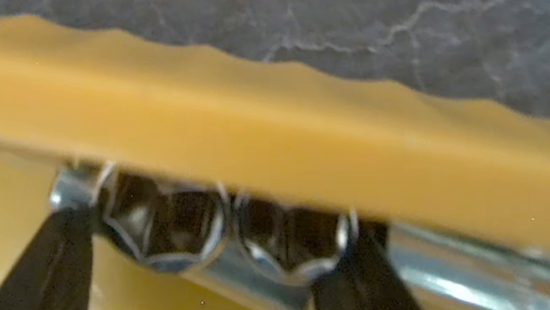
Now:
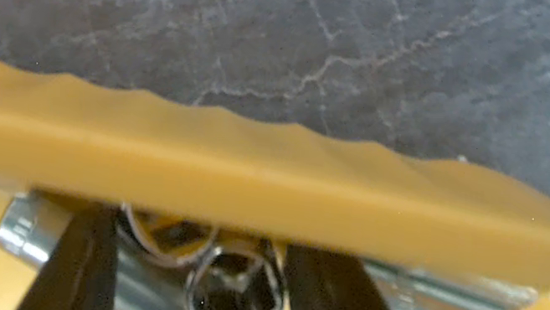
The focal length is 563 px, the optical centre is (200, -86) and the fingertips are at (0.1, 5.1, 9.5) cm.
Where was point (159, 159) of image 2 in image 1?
[228, 115]
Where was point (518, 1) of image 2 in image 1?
out of view
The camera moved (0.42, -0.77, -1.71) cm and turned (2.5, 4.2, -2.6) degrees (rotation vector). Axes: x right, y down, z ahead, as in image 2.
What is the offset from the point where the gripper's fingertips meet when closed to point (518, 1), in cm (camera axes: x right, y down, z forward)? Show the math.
Same point in image 1: out of view, so can't triangulate
Depth by eye: about 12.2 cm
Right of the camera: about 6.9 cm
Down from the camera: about 1.7 cm
Offset = (right, down, depth) - fingertips = (6.9, 1.7, 12.2) - (0.1, 5.1, 9.5) = (6.8, -3.4, 2.7) cm
Between the fingers? no
